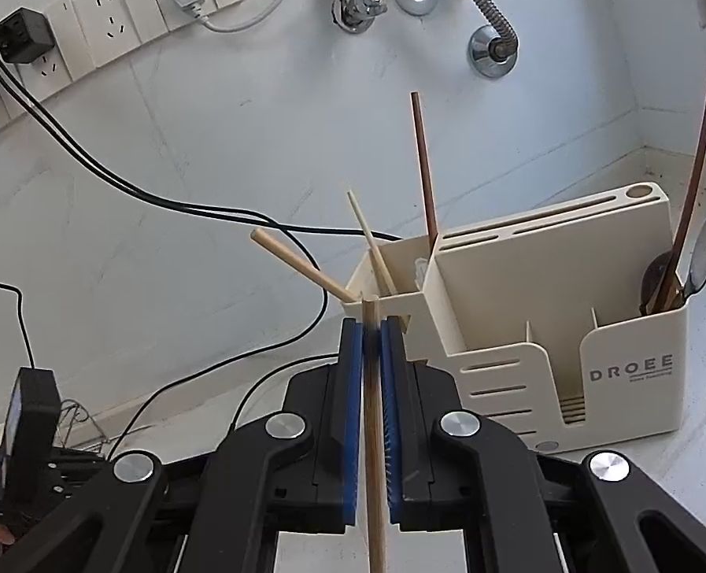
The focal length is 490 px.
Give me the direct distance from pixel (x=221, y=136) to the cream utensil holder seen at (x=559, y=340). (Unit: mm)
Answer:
Roughly 378 mm.
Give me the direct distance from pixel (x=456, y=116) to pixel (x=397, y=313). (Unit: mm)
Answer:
Roughly 332 mm.
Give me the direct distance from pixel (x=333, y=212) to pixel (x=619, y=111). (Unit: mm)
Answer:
Roughly 430 mm.
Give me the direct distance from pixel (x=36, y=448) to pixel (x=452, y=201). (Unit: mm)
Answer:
Roughly 501 mm.
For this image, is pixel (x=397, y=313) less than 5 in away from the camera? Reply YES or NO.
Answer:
NO.
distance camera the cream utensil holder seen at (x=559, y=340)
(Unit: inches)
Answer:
Roughly 12.5 in.
